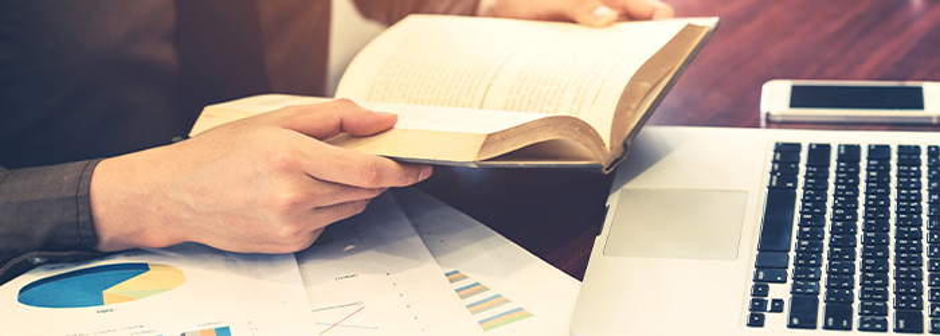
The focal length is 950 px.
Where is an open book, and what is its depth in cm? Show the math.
Pixel: (505, 88)
Edges: (203, 112), (690, 59)
Span in the image = √((690 − 203)² + (112 − 59)²) = 490 px
Actual span ≈ 31.9 cm
Depth = focal length × actual span ÷ span in the image = 950 × 31.9 ÷ 490 = 61.8 cm
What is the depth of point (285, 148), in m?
0.508
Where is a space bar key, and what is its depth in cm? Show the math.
Pixel: (778, 221)
Edges: (771, 250), (783, 190)
Span in the image = √((783 − 771)² + (250 − 190)²) = 61 px
Actual span ≈ 3.4 cm
Depth = focal length × actual span ÷ span in the image = 950 × 3.4 ÷ 61 = 53.0 cm
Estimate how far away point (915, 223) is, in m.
0.491
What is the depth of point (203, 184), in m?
0.532
